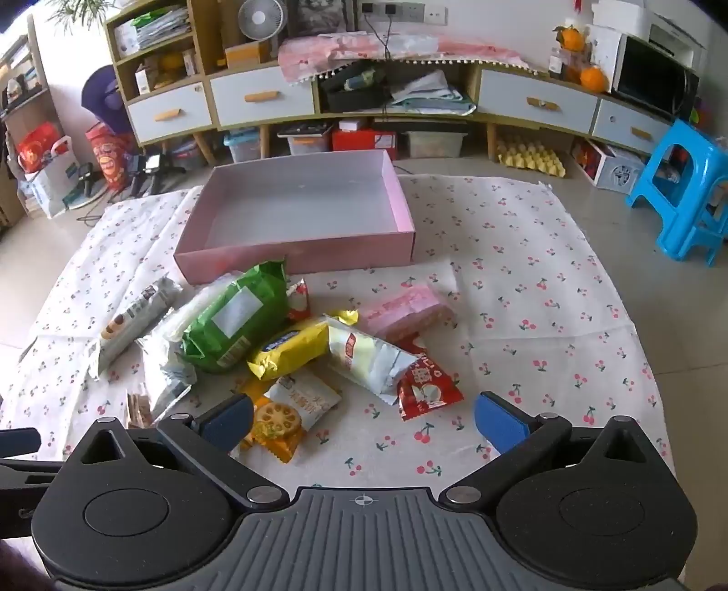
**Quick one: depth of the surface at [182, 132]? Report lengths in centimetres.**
102

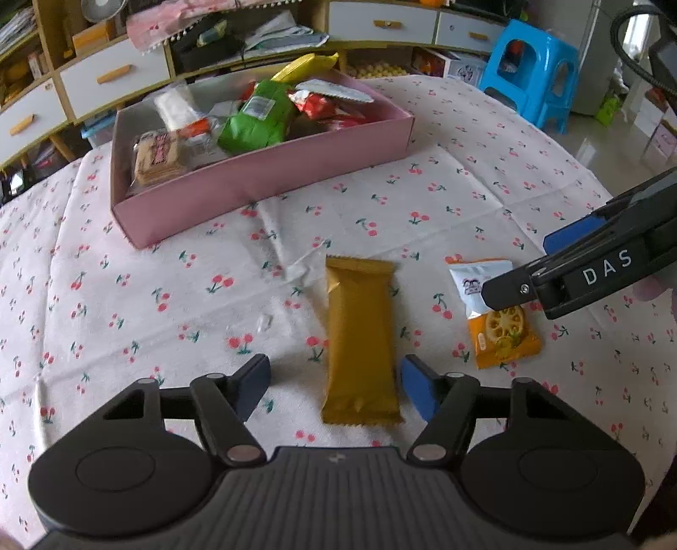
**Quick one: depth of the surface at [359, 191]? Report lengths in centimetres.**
24

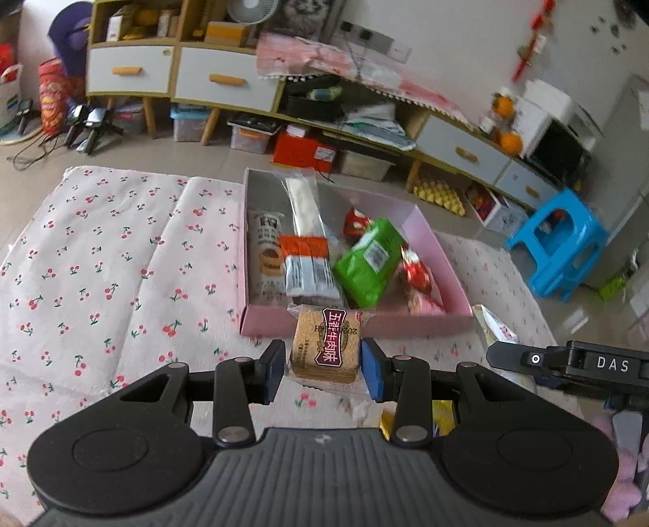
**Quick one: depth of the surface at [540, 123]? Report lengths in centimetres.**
91

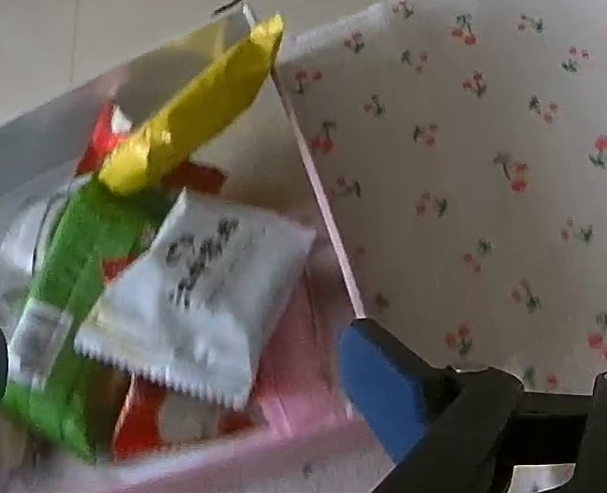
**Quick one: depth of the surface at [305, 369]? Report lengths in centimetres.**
24

